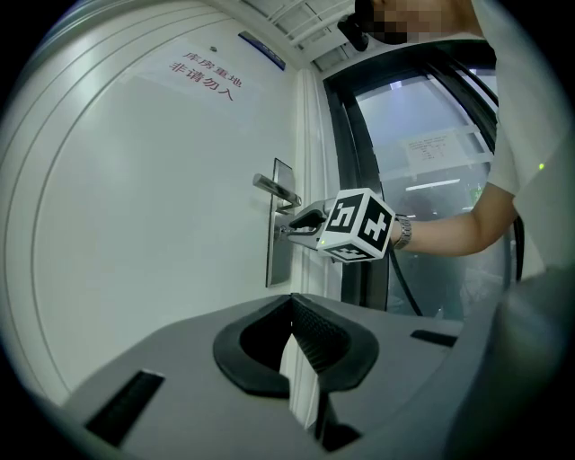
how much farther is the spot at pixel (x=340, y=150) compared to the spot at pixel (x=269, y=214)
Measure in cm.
Around 34.3 centimetres.

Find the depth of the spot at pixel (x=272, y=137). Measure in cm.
Around 34.9 centimetres.

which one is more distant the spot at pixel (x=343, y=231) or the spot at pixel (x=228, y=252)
The spot at pixel (x=228, y=252).

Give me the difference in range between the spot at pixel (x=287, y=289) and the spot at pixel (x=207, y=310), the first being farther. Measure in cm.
Around 14.7 centimetres.

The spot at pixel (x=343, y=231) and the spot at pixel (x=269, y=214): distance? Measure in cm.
Around 20.8 centimetres.

